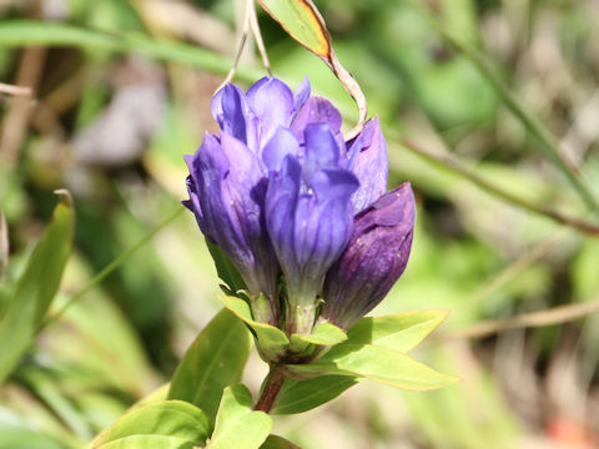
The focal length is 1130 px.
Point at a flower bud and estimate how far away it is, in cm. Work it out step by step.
Position in the image: (371, 258)
Edges: (335, 323), (409, 185)
Size in the image = sqrt((409 - 335)^2 + (323 - 185)^2) = 157 px
Real size ≈ 3.0 cm
Distance = focal length * real size / size in the image = 1130 * 3.0 / 157 = 21.6 cm
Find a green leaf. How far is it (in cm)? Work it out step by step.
Position in the image: (376, 367)
Edges: (285, 366), (457, 378)
Size in the image = sqrt((457 - 285)^2 + (378 - 366)^2) = 172 px
Real size ≈ 3.3 cm
Distance = focal length * real size / size in the image = 1130 * 3.3 / 172 = 21.7 cm
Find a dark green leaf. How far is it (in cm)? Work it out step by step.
Position in the image: (212, 363)
Edges: (190, 402), (238, 319)
Size in the image = sqrt((238 - 190)^2 + (402 - 319)^2) = 96 px
Real size ≈ 2.1 cm
Distance = focal length * real size / size in the image = 1130 * 2.1 / 96 = 24.7 cm
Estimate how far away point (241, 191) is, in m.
0.206
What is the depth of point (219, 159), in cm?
20.4
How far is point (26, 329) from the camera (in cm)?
27.8
